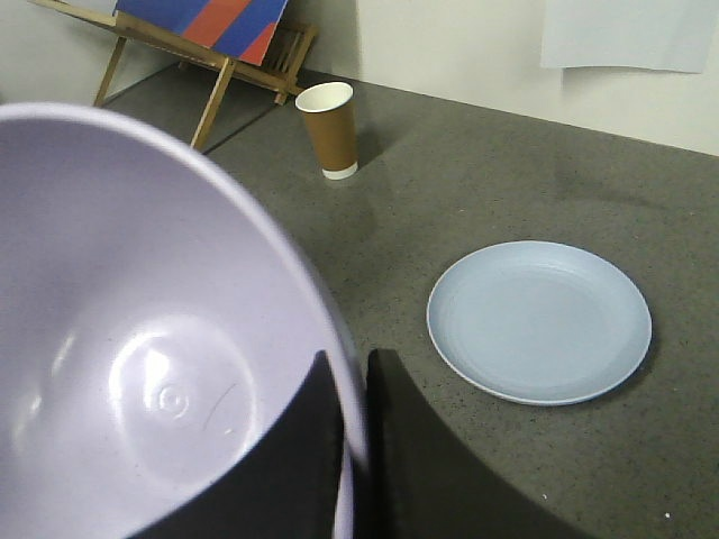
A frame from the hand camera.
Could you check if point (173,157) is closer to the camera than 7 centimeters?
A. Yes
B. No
B.
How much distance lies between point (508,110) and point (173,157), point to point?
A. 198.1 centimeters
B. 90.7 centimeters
B.
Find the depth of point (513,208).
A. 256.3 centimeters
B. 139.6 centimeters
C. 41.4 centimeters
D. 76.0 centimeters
D.
